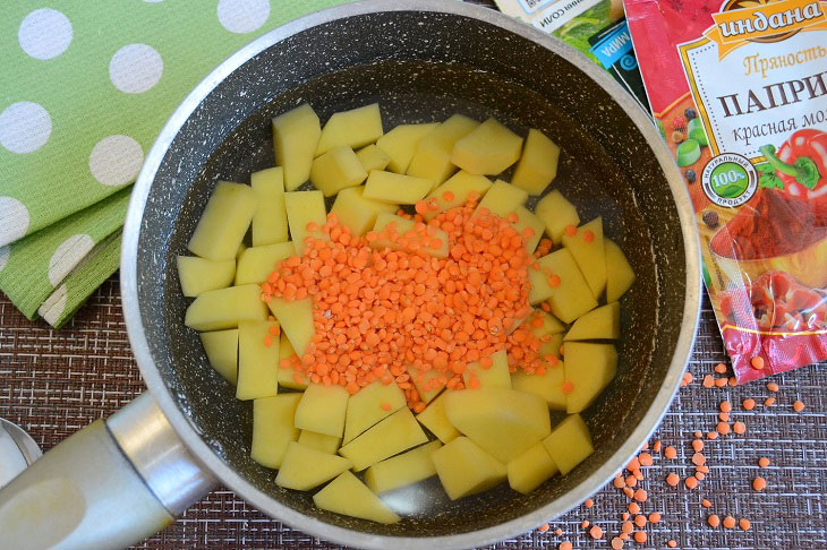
What's the overall length of the diced potato cube near (x=499, y=419)? Use m. Leave out the unit.
Answer: 0.034
Measure longest side of the heap of red lentils in pot. Use m. Leave out the unit.
Answer: 0.097
